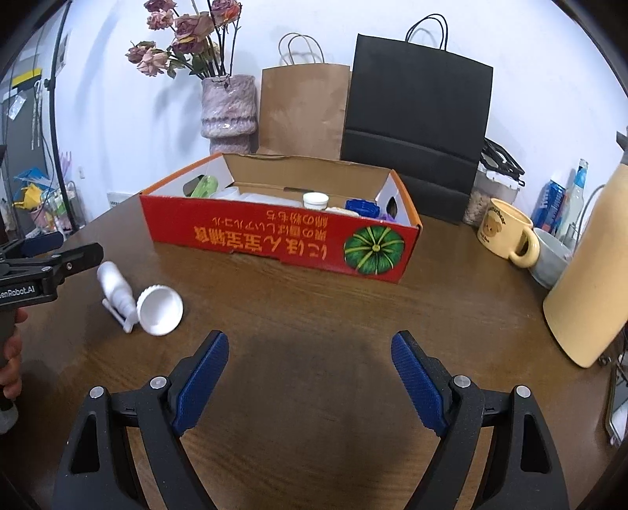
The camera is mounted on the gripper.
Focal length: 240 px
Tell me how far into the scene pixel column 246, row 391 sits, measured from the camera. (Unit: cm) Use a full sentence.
The camera is separated from pixel column 246, row 391 by 14.5 cm.

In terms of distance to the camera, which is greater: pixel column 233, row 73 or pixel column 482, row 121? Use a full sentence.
Between pixel column 233, row 73 and pixel column 482, row 121, the object deeper in the scene is pixel column 233, row 73.

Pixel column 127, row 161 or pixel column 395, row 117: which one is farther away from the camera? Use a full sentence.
Between pixel column 127, row 161 and pixel column 395, row 117, the more distant from the lens is pixel column 127, row 161.

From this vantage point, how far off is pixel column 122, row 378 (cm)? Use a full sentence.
The range from the camera to pixel column 122, row 378 is 13.0 cm.

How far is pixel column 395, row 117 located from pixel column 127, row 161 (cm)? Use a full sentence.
Between pixel column 395, row 117 and pixel column 127, row 161, the distance is 98.6 cm.

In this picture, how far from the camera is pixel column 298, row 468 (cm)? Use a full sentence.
From the viewpoint of this photo, pixel column 298, row 468 is 10.5 cm away.

